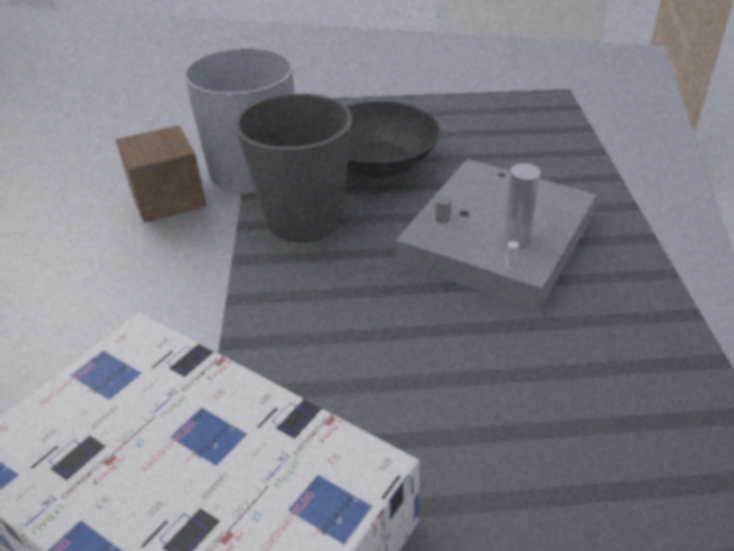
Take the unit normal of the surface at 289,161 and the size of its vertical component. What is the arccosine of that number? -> ~82 deg.
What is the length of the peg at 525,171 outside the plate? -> ~61 millimetres.
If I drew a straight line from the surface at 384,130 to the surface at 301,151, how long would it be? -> ~195 millimetres.
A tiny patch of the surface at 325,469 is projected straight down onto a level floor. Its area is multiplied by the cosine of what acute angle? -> ~0 deg.
